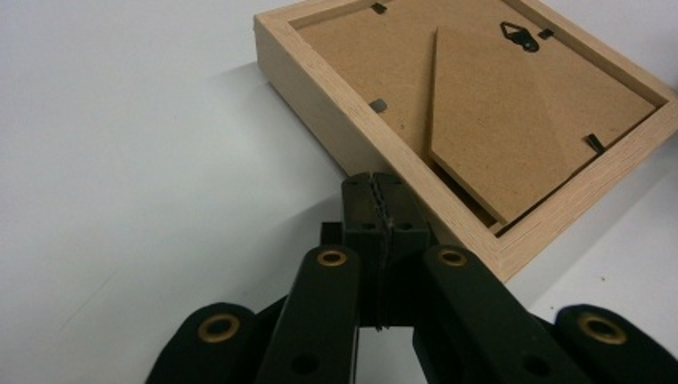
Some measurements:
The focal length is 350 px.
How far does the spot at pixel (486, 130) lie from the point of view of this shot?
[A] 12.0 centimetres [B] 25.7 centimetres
[A] 12.0 centimetres

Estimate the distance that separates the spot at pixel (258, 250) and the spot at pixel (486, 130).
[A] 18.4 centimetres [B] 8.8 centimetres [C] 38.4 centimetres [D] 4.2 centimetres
[B] 8.8 centimetres

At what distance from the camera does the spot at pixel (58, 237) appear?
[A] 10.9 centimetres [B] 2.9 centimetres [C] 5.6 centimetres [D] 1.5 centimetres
[A] 10.9 centimetres

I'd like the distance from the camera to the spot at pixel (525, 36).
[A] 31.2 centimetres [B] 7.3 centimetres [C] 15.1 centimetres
[C] 15.1 centimetres

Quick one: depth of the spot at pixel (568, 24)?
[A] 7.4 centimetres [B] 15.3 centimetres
[B] 15.3 centimetres

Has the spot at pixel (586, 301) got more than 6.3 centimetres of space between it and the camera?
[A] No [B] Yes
[B] Yes

